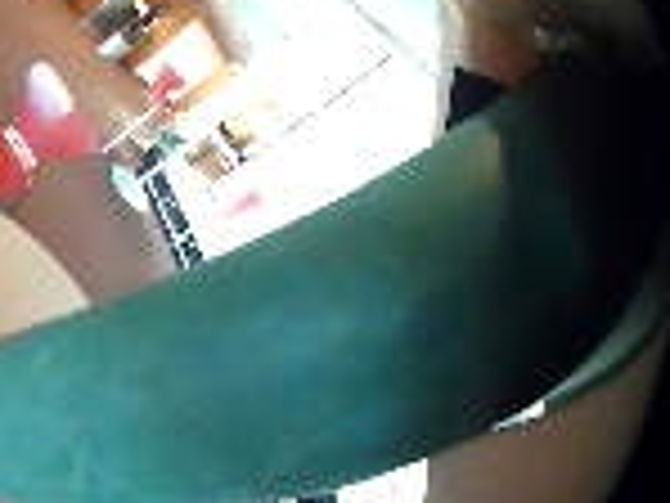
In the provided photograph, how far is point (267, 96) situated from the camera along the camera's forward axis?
490.4 centimetres

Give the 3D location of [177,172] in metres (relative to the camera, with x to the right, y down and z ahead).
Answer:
(-1.685, -0.902, 3.579)

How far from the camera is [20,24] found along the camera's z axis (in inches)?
81.31

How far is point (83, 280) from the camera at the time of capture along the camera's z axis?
1599 mm

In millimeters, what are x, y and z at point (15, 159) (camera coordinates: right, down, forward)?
(-1235, -388, 916)

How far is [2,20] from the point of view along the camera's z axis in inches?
68.61

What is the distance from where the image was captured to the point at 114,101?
3.596 m

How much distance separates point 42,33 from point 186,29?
10.512ft

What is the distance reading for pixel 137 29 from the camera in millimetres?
4408

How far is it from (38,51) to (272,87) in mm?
3360

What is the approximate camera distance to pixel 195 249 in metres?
3.181

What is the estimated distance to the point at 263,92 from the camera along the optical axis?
483.7cm

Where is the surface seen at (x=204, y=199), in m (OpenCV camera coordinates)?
(-1.264, -0.524, 3.343)

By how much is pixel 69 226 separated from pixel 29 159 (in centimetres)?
83.1

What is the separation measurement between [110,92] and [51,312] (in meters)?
4.535

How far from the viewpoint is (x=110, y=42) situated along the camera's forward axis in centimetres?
402.7
